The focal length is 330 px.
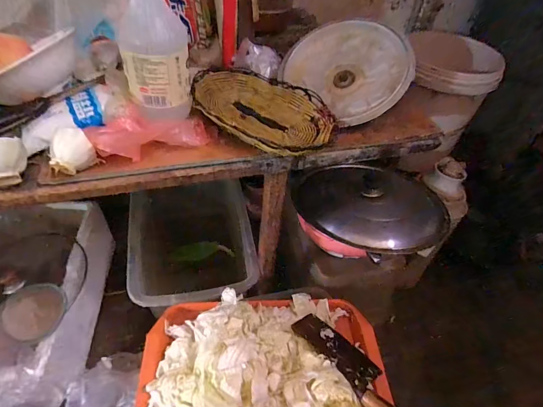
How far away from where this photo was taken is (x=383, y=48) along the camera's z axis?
547 millimetres

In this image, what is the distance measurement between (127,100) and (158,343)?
1.368 ft

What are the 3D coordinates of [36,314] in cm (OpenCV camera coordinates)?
(-42.8, 20.2, 61.0)

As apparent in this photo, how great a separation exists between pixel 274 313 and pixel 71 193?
41.2cm

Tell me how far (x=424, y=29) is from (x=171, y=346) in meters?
1.17

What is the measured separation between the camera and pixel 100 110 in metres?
0.45

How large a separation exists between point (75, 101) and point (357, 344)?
60.5 centimetres

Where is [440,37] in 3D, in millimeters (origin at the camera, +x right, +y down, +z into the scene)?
(529, -521, 1051)

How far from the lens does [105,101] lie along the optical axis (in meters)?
0.44

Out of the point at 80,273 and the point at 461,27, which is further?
the point at 461,27

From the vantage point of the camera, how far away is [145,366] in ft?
1.88

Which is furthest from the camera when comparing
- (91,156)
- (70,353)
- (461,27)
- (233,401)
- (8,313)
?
(461,27)

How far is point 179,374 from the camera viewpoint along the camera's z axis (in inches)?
20.86

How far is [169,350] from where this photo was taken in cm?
57.6

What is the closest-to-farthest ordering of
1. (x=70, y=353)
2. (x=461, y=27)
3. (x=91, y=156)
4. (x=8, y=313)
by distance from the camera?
(x=91, y=156) → (x=8, y=313) → (x=70, y=353) → (x=461, y=27)

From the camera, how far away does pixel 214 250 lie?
78.8 centimetres

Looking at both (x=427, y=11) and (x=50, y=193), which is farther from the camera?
(x=427, y=11)

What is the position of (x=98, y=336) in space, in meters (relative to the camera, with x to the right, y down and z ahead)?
(-0.419, 0.324, 0.812)

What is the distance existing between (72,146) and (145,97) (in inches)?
4.56

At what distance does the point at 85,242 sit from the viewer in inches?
30.27

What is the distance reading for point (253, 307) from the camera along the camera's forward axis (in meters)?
0.67

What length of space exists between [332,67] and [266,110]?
6.04 inches
